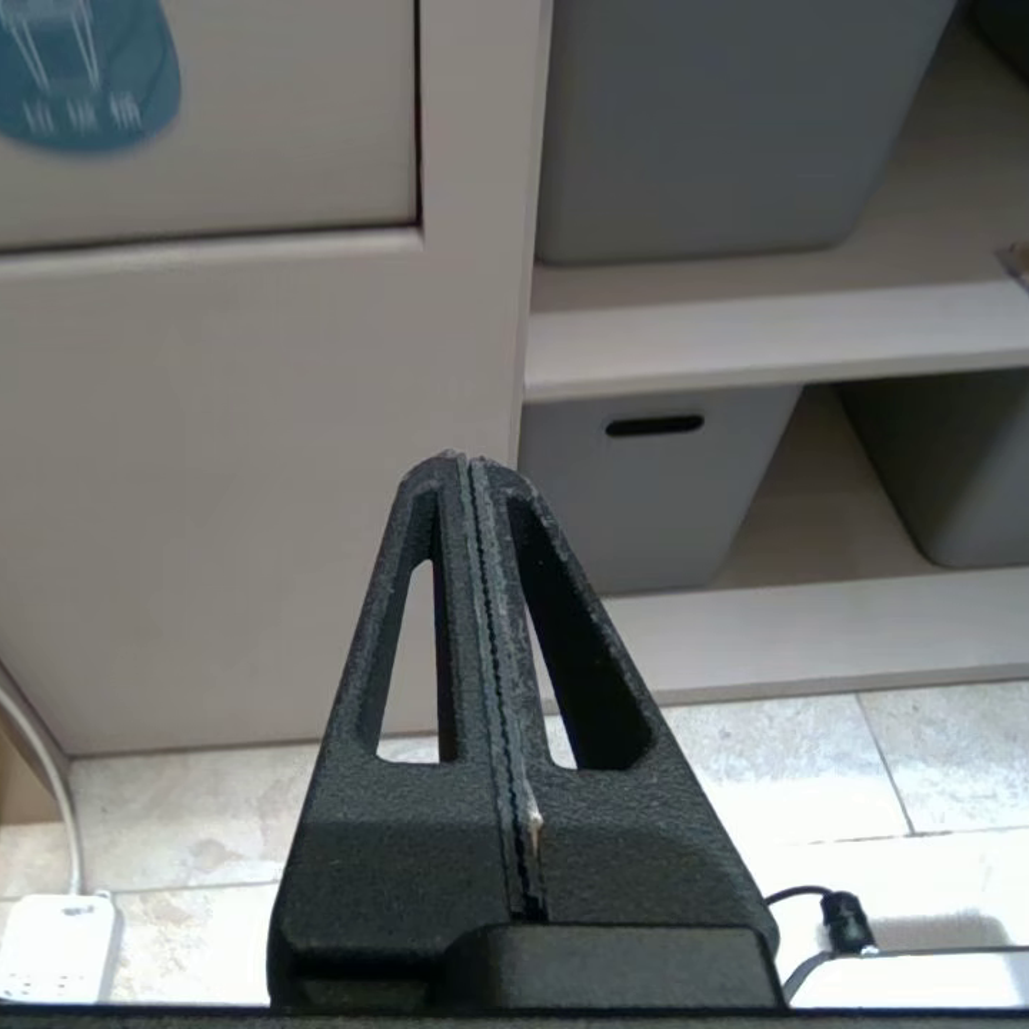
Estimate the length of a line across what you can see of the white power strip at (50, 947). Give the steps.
Physical span ≈ 10.1 cm
Endpoints: (0, 946), (116, 950)
Span in the image = sqrt((116 - 0)^2 + (950 - 946)^2) = 116 px
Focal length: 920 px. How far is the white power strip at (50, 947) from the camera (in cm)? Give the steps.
Distance = focal length * physical span / span in the image = 920 * 10.1 / 116 = 80.1 cm
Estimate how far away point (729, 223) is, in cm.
61.7
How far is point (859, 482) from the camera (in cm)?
103.6
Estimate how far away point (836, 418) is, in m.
1.10
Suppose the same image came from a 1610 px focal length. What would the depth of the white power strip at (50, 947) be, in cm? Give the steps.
Distance = focal length * physical span / span in the image = 1610 * 10.1 / 116 = 140.2 cm
